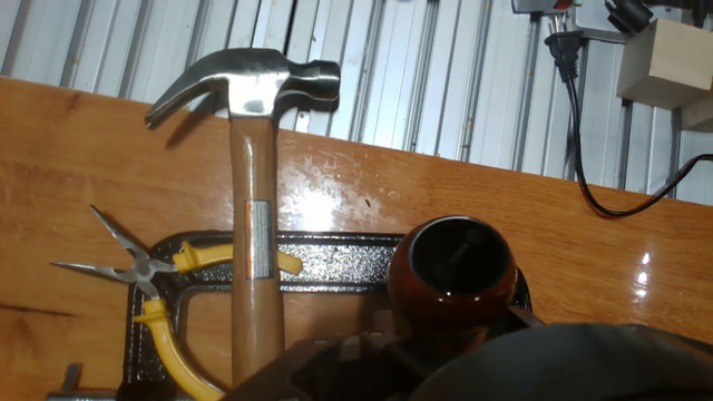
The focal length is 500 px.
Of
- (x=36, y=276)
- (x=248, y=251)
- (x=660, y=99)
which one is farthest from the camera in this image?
(x=660, y=99)

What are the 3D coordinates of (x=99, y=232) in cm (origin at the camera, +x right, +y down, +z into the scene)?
(-19.7, 2.2, 37.8)

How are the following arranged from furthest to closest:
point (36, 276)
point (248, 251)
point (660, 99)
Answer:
point (660, 99)
point (36, 276)
point (248, 251)

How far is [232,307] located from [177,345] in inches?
1.89

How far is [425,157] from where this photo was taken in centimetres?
41.0

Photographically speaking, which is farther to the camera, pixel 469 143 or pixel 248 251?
pixel 469 143

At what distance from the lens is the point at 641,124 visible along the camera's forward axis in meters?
0.435

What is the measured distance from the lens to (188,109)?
1.304ft

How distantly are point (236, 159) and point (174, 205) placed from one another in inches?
2.95

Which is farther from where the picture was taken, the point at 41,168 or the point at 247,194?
the point at 41,168

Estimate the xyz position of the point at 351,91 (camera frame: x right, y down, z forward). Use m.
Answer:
(-0.010, -0.091, 0.416)

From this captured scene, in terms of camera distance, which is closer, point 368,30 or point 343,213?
point 343,213

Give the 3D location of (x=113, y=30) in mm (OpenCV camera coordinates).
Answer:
(-198, -136, 401)

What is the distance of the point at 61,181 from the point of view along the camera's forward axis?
37.9 cm

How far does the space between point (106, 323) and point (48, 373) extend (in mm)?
52

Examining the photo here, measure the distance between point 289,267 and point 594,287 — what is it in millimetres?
245

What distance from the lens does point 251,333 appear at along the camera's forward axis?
33.5 cm

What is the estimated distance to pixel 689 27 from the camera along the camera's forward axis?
395 millimetres

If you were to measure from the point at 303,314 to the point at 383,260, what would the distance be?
0.074 meters

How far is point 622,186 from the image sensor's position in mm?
426

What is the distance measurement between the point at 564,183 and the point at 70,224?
0.387m

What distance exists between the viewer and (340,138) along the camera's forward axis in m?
0.410

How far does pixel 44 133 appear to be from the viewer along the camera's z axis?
0.382m
